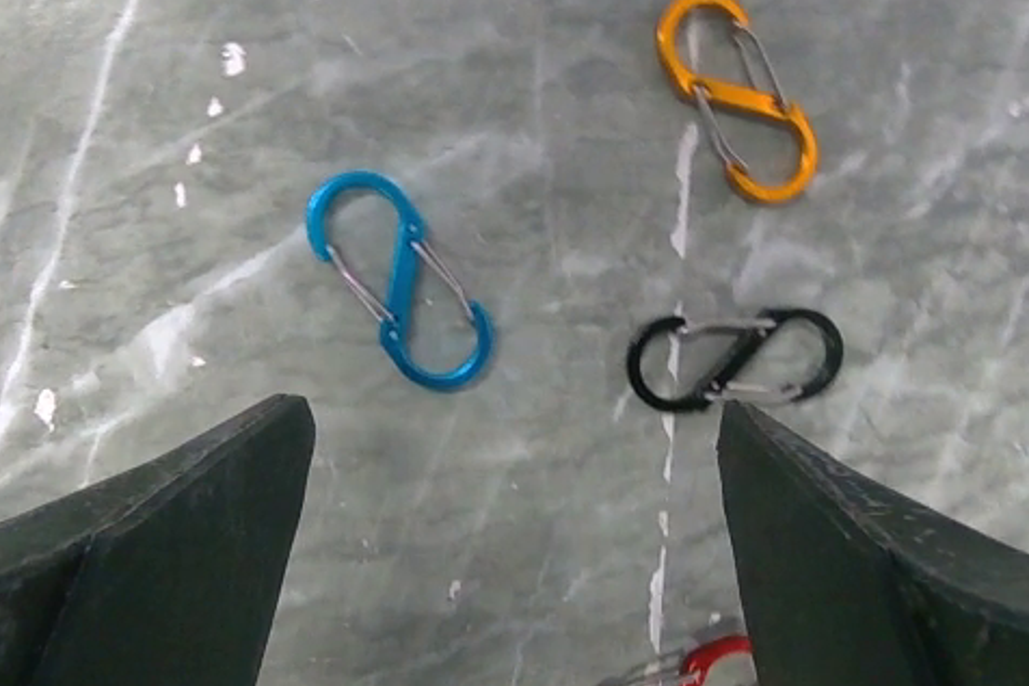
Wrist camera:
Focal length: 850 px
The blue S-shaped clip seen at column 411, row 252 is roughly 2 cm across.
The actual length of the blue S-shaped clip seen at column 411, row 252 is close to 5 cm.
